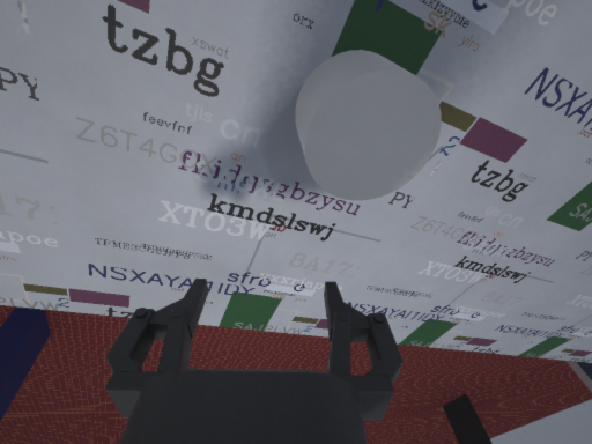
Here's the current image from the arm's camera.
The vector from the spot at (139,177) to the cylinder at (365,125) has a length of 0.13 m.
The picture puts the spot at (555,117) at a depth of 0.16 m.
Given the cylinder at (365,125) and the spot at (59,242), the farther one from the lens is the spot at (59,242).
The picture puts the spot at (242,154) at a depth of 0.16 m.
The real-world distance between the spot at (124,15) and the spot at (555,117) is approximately 0.23 m.
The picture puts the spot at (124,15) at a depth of 0.11 m.
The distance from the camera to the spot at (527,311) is 0.32 m.
